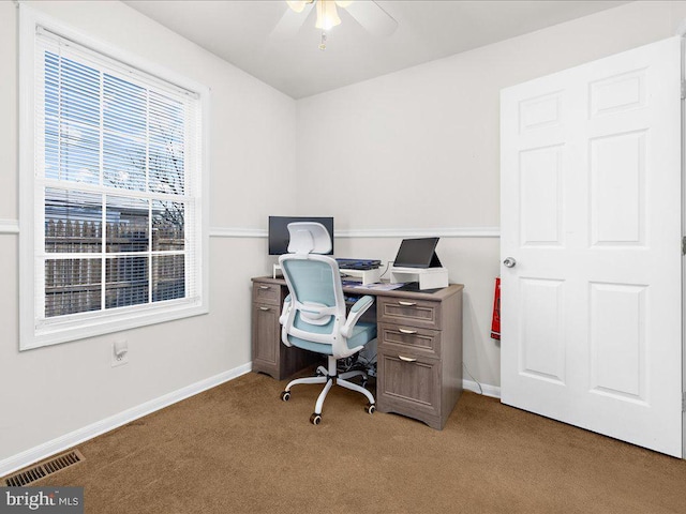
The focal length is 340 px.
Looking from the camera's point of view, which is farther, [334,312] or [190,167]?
[190,167]

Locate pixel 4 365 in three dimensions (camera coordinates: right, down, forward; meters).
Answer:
(-1.70, 0.55, 1.72)

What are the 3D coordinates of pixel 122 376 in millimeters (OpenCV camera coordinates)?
(-1397, 758, 2174)

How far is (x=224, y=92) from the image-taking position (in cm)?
284

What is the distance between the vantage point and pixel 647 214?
6.22ft

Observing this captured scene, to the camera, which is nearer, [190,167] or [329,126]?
[190,167]

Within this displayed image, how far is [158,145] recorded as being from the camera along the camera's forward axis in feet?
8.02

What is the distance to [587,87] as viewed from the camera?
206 cm

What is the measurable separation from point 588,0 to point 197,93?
2.69 meters

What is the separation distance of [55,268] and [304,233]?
1435 mm

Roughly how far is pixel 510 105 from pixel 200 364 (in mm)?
2949

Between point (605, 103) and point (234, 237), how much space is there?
274cm

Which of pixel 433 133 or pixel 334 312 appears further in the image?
pixel 433 133

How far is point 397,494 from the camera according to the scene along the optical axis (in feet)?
5.13

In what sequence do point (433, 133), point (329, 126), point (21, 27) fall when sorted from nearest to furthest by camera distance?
point (21, 27) < point (433, 133) < point (329, 126)

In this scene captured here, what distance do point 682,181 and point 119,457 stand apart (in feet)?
10.9

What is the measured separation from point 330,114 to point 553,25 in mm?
1883

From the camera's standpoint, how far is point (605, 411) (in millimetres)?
2031

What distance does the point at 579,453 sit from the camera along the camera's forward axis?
6.14ft

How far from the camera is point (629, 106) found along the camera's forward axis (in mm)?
1940

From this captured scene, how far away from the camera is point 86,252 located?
6.76 feet

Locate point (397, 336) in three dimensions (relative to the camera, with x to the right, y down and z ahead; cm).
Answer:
(36, 53, 226)

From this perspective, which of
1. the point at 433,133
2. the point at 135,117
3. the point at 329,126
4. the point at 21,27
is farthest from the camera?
the point at 329,126
